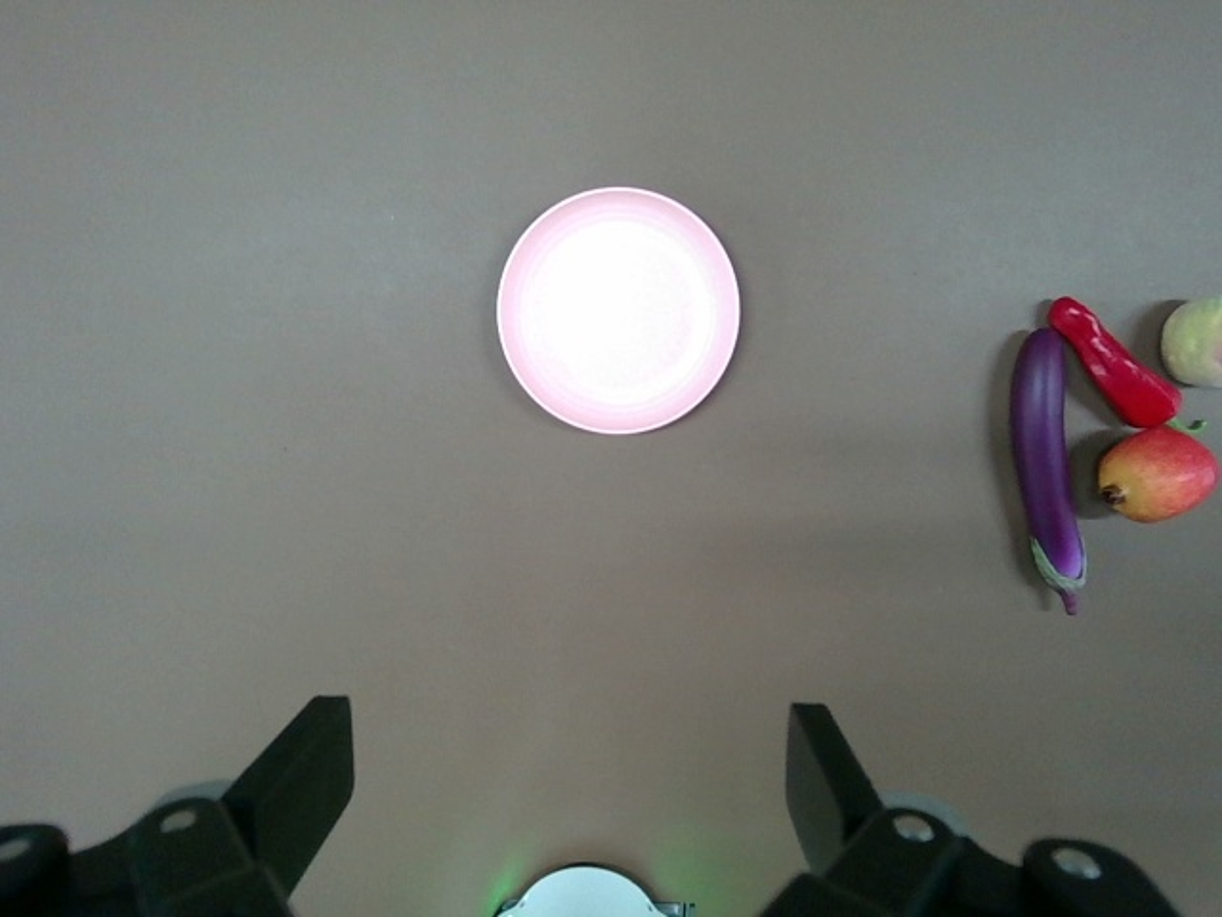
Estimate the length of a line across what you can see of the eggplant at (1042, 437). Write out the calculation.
Actual size ≈ 22.5 cm
Edge pixels: (1032, 333), (1057, 590)
Size in the image = √((1057 − 1032)² + (590 − 333)²) = 258 px
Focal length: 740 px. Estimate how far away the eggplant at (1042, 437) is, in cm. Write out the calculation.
Distance from the camera = focal length × actual size ÷ size in the image = 740 × 22.5 ÷ 258 = 64.5 cm
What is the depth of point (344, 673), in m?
0.693
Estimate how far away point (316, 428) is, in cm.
65.2
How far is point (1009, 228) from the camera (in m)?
0.614
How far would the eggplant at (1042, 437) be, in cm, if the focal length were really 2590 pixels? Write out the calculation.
Distance from the camera = focal length × actual size ÷ size in the image = 2590 × 22.5 ÷ 258 = 225.9 cm
